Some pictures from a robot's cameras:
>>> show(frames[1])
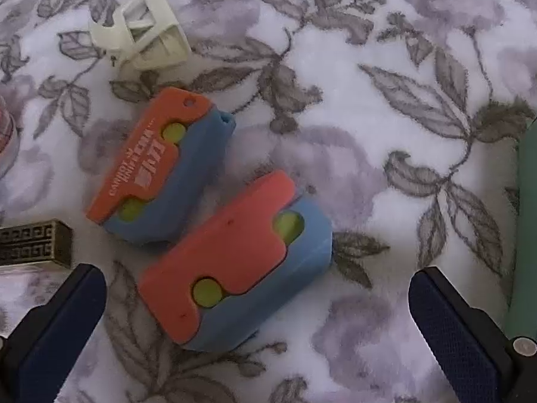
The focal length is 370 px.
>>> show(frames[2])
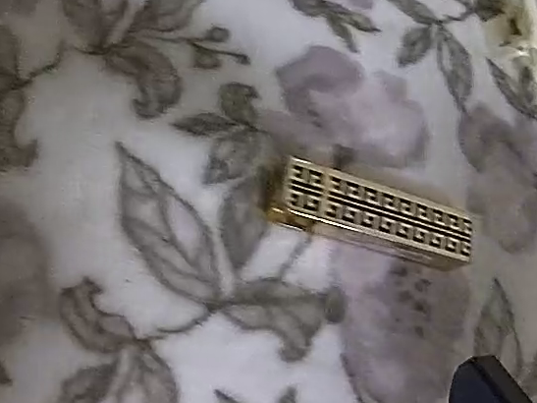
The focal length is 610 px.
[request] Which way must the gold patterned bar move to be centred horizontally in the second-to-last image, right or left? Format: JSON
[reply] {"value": "right"}
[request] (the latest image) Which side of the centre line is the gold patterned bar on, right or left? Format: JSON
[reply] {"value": "right"}
